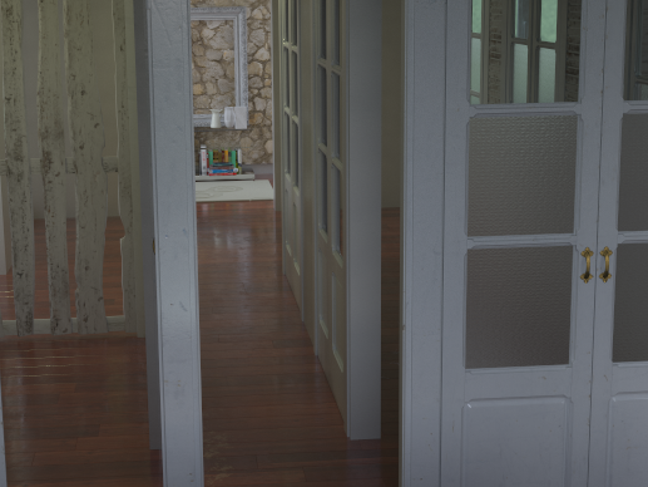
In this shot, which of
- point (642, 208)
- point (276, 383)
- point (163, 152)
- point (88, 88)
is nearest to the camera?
point (163, 152)

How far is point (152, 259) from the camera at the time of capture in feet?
15.5

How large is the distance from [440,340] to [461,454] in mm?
408

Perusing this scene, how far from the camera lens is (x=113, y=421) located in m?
5.23

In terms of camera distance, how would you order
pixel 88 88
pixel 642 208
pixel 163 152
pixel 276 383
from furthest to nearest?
1. pixel 88 88
2. pixel 276 383
3. pixel 642 208
4. pixel 163 152

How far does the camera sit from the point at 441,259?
3.67 meters

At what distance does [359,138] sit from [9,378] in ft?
7.84

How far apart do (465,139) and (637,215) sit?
642 millimetres

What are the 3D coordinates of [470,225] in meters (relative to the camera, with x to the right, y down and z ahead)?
(0.48, -0.06, 3.65)

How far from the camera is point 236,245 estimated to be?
875cm

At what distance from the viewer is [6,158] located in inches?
243

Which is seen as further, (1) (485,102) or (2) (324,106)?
(2) (324,106)

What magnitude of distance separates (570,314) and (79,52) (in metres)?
3.46

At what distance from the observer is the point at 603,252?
3.71 metres

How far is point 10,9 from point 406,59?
3281 millimetres

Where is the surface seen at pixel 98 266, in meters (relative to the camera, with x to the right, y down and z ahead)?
(-1.31, 0.13, 6.39)

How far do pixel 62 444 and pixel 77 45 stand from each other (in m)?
2.31

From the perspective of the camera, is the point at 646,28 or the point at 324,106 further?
the point at 324,106

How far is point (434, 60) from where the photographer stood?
348 centimetres

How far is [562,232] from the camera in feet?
12.1

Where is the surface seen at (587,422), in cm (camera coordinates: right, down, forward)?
(89, 60, 384)

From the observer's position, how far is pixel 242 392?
5604 millimetres
